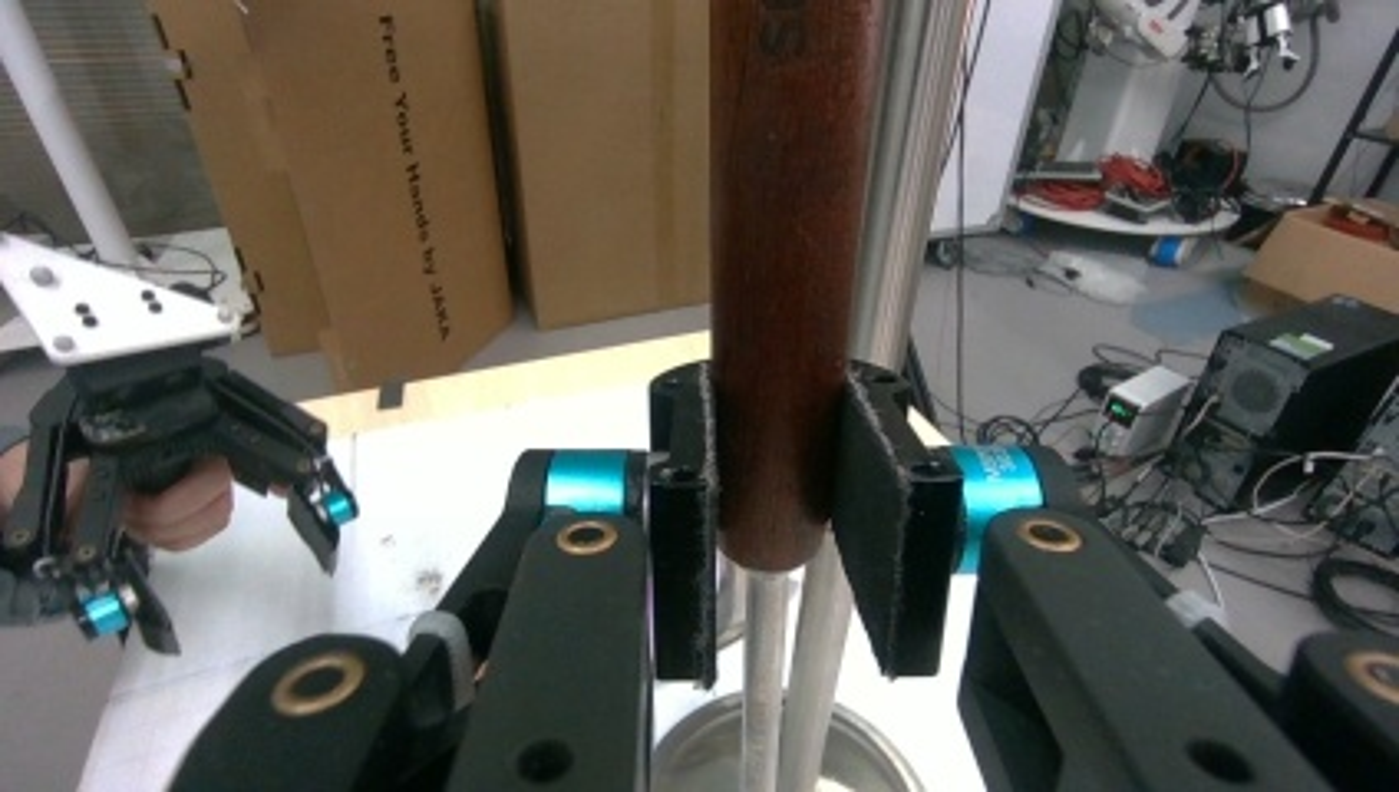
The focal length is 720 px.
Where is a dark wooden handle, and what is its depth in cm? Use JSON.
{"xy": [793, 47], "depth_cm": 7.6}
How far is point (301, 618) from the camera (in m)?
0.430
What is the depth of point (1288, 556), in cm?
139.8
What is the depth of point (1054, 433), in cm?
170.8
